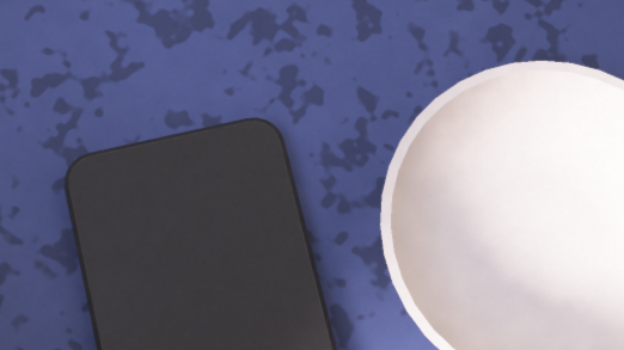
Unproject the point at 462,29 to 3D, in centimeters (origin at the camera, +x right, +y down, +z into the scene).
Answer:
(4.9, -4.8, 42.9)

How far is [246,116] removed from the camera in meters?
0.417

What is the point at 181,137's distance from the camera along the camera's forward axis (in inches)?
15.94

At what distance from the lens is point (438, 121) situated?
39.6 cm

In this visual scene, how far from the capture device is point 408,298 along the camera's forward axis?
377 mm

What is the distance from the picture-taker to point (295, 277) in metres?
0.396

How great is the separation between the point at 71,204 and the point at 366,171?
93mm

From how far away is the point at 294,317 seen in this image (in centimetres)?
39.3

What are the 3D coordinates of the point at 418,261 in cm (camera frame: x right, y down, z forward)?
(3.2, 2.6, 39.5)

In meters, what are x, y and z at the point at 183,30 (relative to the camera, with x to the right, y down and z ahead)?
(-0.042, -0.047, 0.423)

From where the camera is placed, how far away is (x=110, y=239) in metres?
0.395

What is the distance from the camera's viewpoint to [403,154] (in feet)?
1.273

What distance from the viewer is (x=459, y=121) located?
402 millimetres
